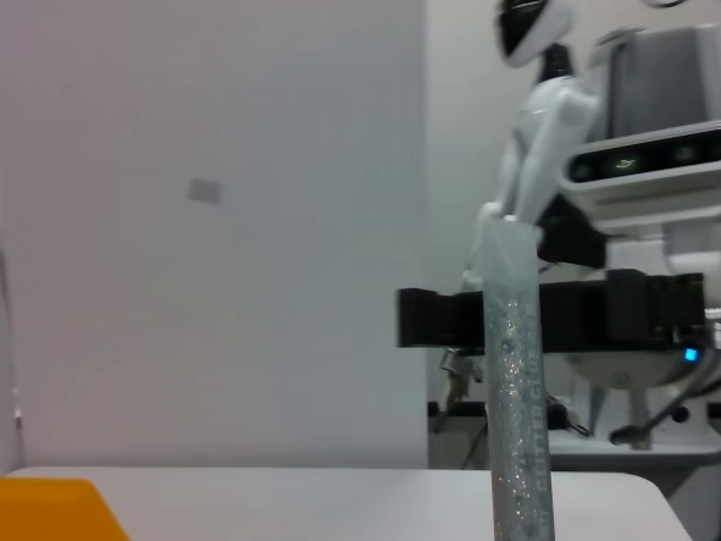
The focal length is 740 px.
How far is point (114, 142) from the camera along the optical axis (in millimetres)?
670

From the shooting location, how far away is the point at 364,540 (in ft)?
1.86

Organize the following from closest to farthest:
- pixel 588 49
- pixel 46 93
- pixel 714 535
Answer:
pixel 46 93 → pixel 714 535 → pixel 588 49

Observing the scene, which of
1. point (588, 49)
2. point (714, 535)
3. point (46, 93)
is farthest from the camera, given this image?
point (588, 49)

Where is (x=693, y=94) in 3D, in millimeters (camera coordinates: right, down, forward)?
(803, -425, 1835)

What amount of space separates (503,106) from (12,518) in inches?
83.49

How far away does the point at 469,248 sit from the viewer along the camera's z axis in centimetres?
240.4

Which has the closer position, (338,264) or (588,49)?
(338,264)

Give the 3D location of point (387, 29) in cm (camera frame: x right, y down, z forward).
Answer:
(2.3, -20.5, 64.0)

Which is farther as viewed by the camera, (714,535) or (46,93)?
(714,535)

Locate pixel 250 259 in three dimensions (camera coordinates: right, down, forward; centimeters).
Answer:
(-10.1, -1.0, 68.2)

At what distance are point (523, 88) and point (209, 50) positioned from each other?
1814 millimetres

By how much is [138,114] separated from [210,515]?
35.4cm

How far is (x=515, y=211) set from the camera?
5.998 ft

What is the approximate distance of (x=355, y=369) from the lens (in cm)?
69.6

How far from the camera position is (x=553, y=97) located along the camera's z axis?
1757 millimetres

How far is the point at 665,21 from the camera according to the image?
7.248ft

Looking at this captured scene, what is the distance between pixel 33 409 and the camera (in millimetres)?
718

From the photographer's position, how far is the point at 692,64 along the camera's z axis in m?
1.85

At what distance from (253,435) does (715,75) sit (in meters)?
1.63

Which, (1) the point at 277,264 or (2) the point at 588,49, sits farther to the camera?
(2) the point at 588,49

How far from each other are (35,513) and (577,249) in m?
1.57

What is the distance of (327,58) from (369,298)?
21.6 cm
